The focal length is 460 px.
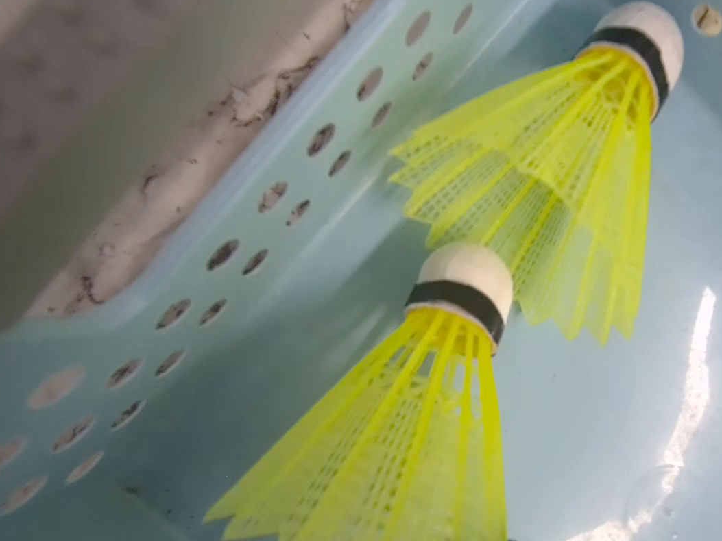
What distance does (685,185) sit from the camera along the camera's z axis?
0.405 ft

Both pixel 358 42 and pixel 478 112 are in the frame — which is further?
pixel 478 112

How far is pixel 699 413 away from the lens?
120 millimetres

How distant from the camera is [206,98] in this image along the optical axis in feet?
0.478

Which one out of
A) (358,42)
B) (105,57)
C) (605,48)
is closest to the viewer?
(358,42)

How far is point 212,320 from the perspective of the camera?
0.117 m

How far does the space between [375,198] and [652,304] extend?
0.088 m

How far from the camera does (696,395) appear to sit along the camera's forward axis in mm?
121

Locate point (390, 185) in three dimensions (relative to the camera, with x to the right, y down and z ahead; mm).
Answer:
(9, -22, 134)

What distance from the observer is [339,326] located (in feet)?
0.447

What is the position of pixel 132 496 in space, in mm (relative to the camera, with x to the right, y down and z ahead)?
(-59, 58, 142)

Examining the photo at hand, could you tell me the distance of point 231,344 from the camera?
0.135 m

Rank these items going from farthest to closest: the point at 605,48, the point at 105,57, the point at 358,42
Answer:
the point at 105,57 > the point at 605,48 > the point at 358,42

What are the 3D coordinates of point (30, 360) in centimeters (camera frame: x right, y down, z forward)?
(-4.6, 1.3, 8.1)

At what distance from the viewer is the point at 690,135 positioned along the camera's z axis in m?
0.124

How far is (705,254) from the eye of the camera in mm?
122

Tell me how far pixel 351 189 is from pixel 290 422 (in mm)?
63

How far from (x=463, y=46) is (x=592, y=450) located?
4.47 inches

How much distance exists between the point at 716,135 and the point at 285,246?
0.427 feet

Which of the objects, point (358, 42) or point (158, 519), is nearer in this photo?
point (358, 42)

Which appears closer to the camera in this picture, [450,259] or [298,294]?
[450,259]

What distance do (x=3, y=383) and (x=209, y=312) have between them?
0.124ft

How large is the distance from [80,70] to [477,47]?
0.106 metres
